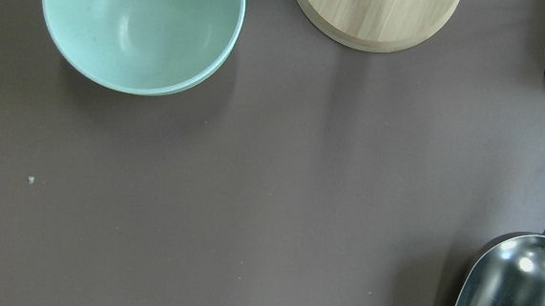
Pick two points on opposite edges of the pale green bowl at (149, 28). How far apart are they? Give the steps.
Actual span ≈ 12.6 cm
Opposite edges: (48, 28), (240, 28)
Span in pixels = 240 - 48 = 192 px
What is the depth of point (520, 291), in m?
0.344
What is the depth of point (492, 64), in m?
0.375
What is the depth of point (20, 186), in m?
0.339
